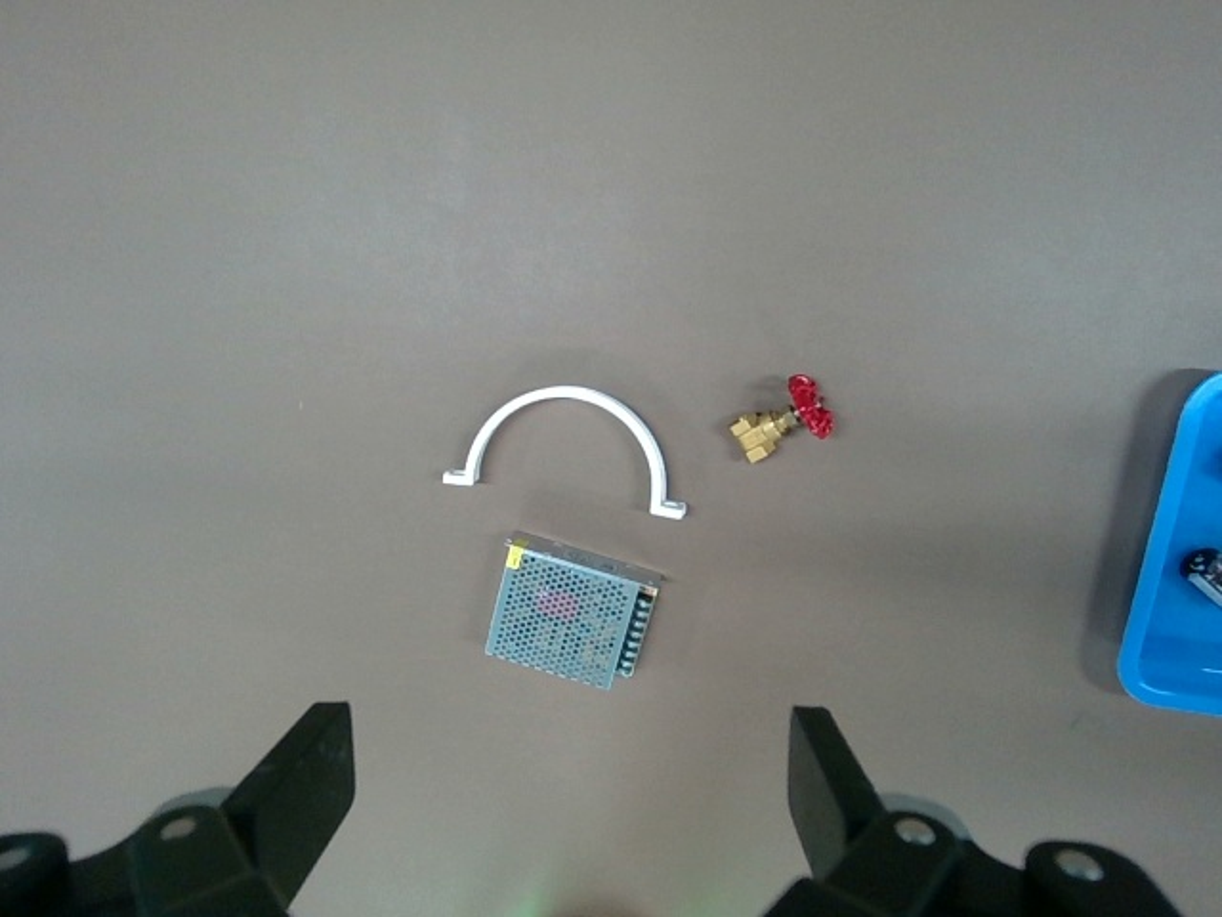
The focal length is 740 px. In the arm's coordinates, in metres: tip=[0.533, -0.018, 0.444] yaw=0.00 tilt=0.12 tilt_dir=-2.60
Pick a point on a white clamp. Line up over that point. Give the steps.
White clamp: at (663, 507)
Going straight down, the gripper lands at: (661, 462)
Offset right in the picture ≈ 0.001 m
Offset up in the picture ≈ -0.036 m
Picture right, in the arm's axes = (cos(yaw), sin(yaw)) = (cos(0.00), sin(0.00)) = (1.000, 0.000)
Picture up, in the arm's axes = (-sin(yaw), cos(yaw)) = (0.000, 1.000)
Move = offset right · picture right + offset up · picture up = 0.001 · (1.000, 0.000) + (-0.036) · (0.000, 1.000) = (0.001, -0.036) m
Goal = tip + move = (0.533, -0.018) + (0.001, -0.036) = (0.534, -0.054) m
Distance to move = √(0.001² + (-0.036)²) = 0.036 m
Lined up before the move (within 0.02 m)? 0.036 ≥ 0.02, so no
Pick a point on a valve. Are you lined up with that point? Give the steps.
Valve: at (757, 430)
Going straight down, the gripper lands at: (661, 462)
Offset right in the picture ≈ 0.074 m
Offset up in the picture ≈ 0.024 m
Picture right, in the arm's axes = (cos(yaw), sin(yaw)) = (cos(0.00), sin(0.00)) = (1.000, 0.000)
Picture up, in the arm's axes = (-sin(yaw), cos(yaw)) = (0.000, 1.000)
Move = offset right · picture right + offset up · picture up = 0.074 · (1.000, 0.000) + 0.024 · (0.000, 1.000) = (0.074, 0.024) m
Goal = tip + move = (0.533, -0.018) + (0.074, 0.024) = (0.607, 0.006) m
Distance to move = √(0.074² + 0.024²) = 0.078 m
Lined up (within 0.02 m)? 0.078 ≥ 0.02, so no
